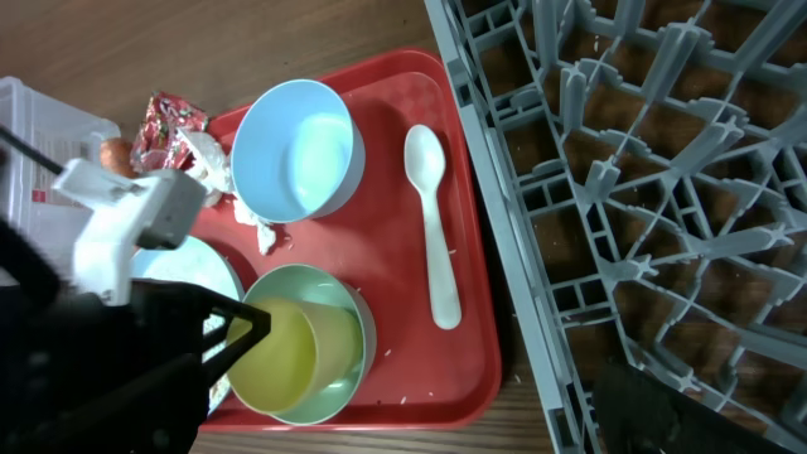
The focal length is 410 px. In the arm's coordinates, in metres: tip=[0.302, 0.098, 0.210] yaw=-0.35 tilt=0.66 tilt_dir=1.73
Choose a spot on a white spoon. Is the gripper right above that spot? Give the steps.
White spoon: pixel (424, 158)
Where the gripper would land: (508, 312)
Gap right in the image ≈ -0.060 m
Gap up in the image ≈ 0.119 m
Image right, in the arm's axes = (cos(yaw), sin(yaw)) = (cos(-0.35), sin(-0.35)) = (0.939, -0.343)
Image up, in the arm's axes = (-sin(yaw), cos(yaw)) = (0.343, 0.939)
Move = gap right × image right + gap up × image up = -0.060 × (0.939, -0.343) + 0.119 × (0.343, 0.939) = (-0.016, 0.132) m
New position = tip + move = (0.302, 0.098) + (-0.016, 0.132) = (0.286, 0.230) m
Length of the move = √((-0.016)² + 0.132²) = 0.133 m
Lined up (within 0.02 m)? 0.133 ≥ 0.02, so no
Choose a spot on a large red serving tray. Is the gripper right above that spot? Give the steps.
Large red serving tray: pixel (435, 366)
Where the gripper would land: (508, 312)
Gap right in the image ≈ -0.056 m
Gap up in the image ≈ -0.043 m
Image right, in the arm's axes = (cos(yaw), sin(yaw)) = (cos(-0.35), sin(-0.35)) = (0.939, -0.343)
Image up, in the arm's axes = (-sin(yaw), cos(yaw)) = (0.343, 0.939)
Move = gap right × image right + gap up × image up = -0.056 × (0.939, -0.343) + (-0.043) × (0.343, 0.939) = (-0.067, -0.021) m
New position = tip + move = (0.302, 0.098) + (-0.067, -0.021) = (0.235, 0.077) m
Length of the move = √((-0.067)² + (-0.021)²) = 0.070 m
Lined up (within 0.02 m)? 0.070 ≥ 0.02, so no
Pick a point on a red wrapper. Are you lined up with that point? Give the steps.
Red wrapper: pixel (160, 151)
Where the gripper would land: (508, 312)
Gap right in the image ≈ -0.346 m
Gap up in the image ≈ 0.154 m
Image right, in the arm's axes = (cos(yaw), sin(yaw)) = (cos(-0.35), sin(-0.35)) = (0.939, -0.343)
Image up, in the arm's axes = (-sin(yaw), cos(yaw)) = (0.343, 0.939)
Move = gap right × image right + gap up × image up = -0.346 × (0.939, -0.343) + 0.154 × (0.343, 0.939) = (-0.272, 0.263) m
New position = tip + move = (0.302, 0.098) + (-0.272, 0.263) = (0.030, 0.361) m
Length of the move = √((-0.272)² + 0.263²) = 0.378 m
Lined up (within 0.02 m)? 0.378 ≥ 0.02, so no
